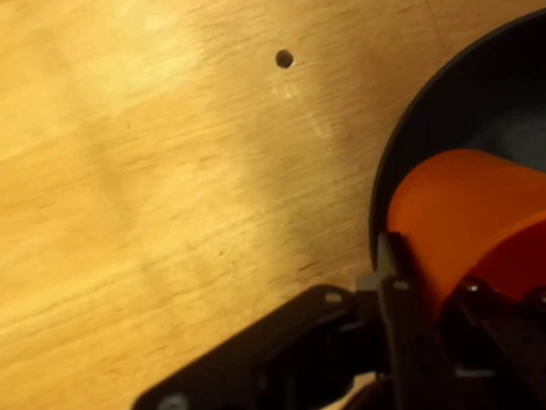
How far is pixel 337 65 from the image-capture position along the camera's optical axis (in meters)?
0.26

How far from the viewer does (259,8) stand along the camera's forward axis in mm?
265

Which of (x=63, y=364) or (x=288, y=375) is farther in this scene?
(x=63, y=364)

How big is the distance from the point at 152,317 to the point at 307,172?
0.12m

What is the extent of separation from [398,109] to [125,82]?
0.498 ft

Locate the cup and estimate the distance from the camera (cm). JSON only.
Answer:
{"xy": [458, 203], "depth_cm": 14.4}

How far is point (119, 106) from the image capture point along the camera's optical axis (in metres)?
0.28

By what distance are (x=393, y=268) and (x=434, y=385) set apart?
5.8 centimetres

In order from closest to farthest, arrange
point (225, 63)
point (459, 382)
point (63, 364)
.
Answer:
1. point (459, 382)
2. point (225, 63)
3. point (63, 364)

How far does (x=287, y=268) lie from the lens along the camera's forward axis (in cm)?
27.0

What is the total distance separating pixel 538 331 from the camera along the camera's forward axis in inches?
3.72

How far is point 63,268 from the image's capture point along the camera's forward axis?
0.29 m

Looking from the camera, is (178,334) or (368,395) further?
(178,334)

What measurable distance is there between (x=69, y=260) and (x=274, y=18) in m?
0.18

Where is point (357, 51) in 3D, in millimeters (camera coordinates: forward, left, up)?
(258, -46, 83)

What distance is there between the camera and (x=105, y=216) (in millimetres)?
285

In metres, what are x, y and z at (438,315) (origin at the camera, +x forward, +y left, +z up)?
(0.122, -0.043, -0.029)

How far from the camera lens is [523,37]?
0.19 m
